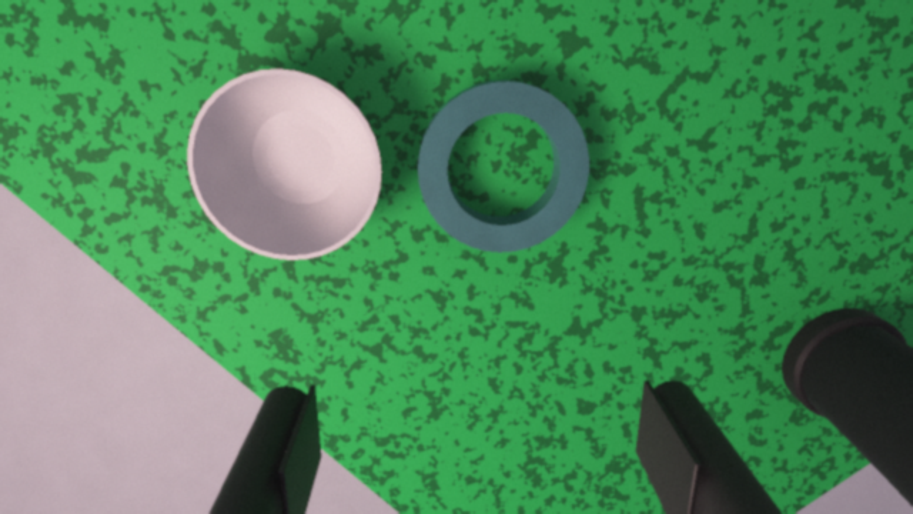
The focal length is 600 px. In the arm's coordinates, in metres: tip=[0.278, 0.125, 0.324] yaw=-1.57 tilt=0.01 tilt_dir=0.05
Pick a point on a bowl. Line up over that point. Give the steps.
Bowl: pixel (284, 164)
Going straight down, the gripper lands at: (453, 182)
Offset right in the picture ≈ -0.117 m
Offset up in the picture ≈ 0.014 m
Picture right, in the arm's axes = (cos(yaw), sin(yaw)) = (cos(-1.57), sin(-1.57)) = (0.001, -1.000)
Picture up, in the arm's axes = (-sin(yaw), cos(yaw)) = (1.000, 0.001)
Move = offset right × picture right + offset up × picture up = -0.117 × (0.001, -1.000) + 0.014 × (1.000, 0.001) = (0.014, 0.117) m
New position = tip + move = (0.278, 0.125) + (0.014, 0.117) = (0.292, 0.242) m
Distance to move = √(0.014² + 0.117²) = 0.118 m
Already lined up (within 0.02 m)? 0.118 ≥ 0.02, so no
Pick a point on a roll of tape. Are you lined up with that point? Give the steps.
Roll of tape: pixel (541, 210)
Going straight down, the gripper lands at: (453, 182)
Offset right in the picture ≈ 0.060 m
Offset up in the picture ≈ -0.015 m
Picture right, in the arm's axes = (cos(yaw), sin(yaw)) = (cos(-1.57), sin(-1.57)) = (0.001, -1.000)
Picture up, in the arm's axes = (-sin(yaw), cos(yaw)) = (1.000, 0.001)
Move = offset right × picture right + offset up × picture up = 0.060 × (0.001, -1.000) + (-0.015) × (1.000, 0.001) = (-0.015, -0.060) m
New position = tip + move = (0.278, 0.125) + (-0.015, -0.060) = (0.263, 0.065) m
Distance to move = √((-0.015)² + (-0.060)²) = 0.062 m
Lined up (within 0.02 m)? 0.062 ≥ 0.02, so no
